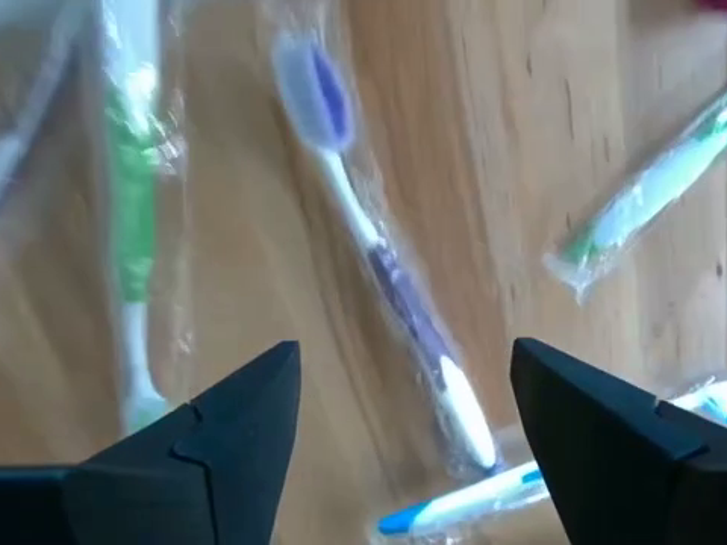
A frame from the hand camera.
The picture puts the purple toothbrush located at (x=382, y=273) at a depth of 16.5 cm.
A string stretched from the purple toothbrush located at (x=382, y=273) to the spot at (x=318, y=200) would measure 3.3 cm.
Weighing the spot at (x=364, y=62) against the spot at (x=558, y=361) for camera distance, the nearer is the spot at (x=558, y=361).
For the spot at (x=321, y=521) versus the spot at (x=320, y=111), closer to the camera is the spot at (x=320, y=111).
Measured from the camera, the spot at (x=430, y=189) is 16.1 cm away.
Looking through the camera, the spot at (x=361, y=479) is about 18.8 cm away.
